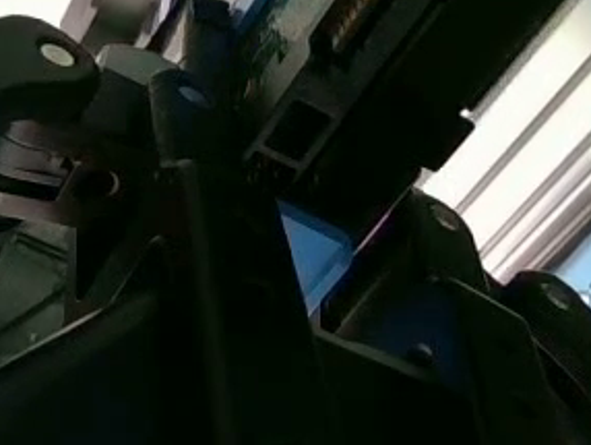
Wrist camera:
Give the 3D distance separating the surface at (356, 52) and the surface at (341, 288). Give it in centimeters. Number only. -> 3.7
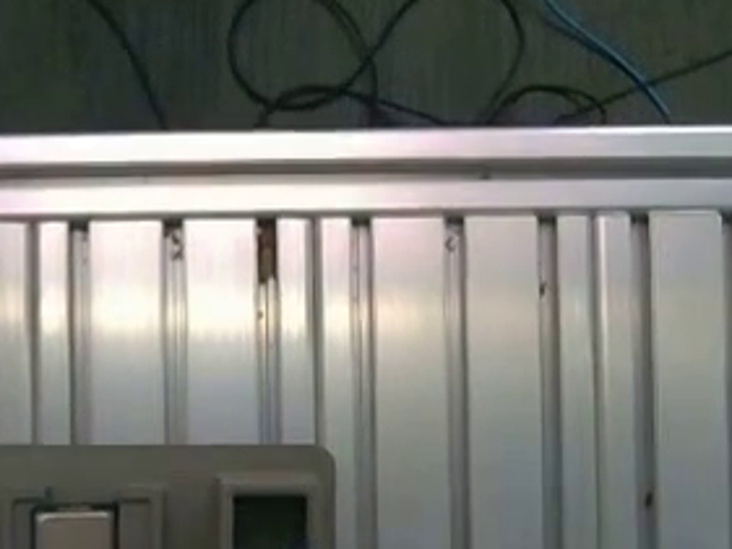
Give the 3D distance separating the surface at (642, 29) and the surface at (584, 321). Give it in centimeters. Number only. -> 102.7
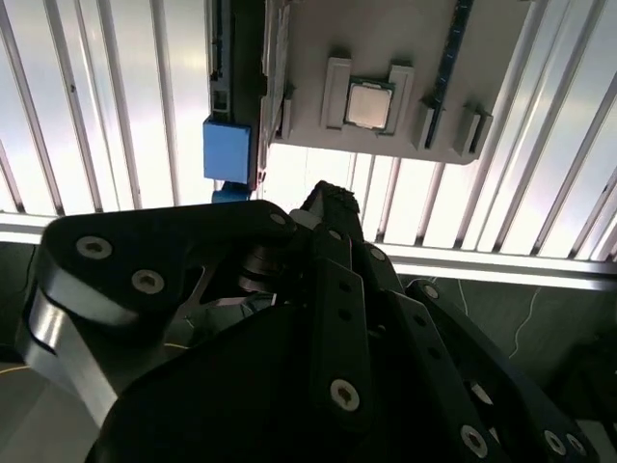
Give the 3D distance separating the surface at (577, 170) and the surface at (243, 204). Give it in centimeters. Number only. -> 35.2
